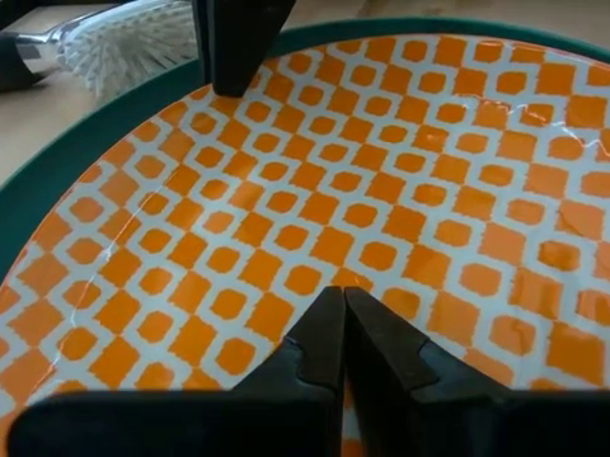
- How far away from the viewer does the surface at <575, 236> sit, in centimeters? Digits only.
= 12.1
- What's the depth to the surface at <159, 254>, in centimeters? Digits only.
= 15.0
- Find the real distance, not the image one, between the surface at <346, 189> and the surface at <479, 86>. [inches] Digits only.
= 2.6
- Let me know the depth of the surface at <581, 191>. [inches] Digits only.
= 5.1
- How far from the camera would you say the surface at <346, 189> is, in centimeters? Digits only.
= 15.3
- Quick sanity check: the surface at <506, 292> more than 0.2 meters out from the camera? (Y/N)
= N
